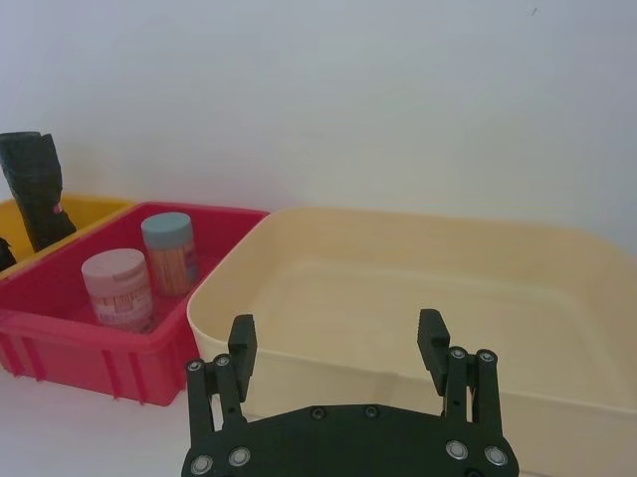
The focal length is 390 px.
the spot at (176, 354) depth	27.7 cm.
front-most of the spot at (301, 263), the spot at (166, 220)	The spot at (166, 220).
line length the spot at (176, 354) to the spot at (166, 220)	17.0 cm.
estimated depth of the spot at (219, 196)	51.2 cm.
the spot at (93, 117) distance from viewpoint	51.5 cm.
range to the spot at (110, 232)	42.3 cm.
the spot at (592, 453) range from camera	21.0 cm.
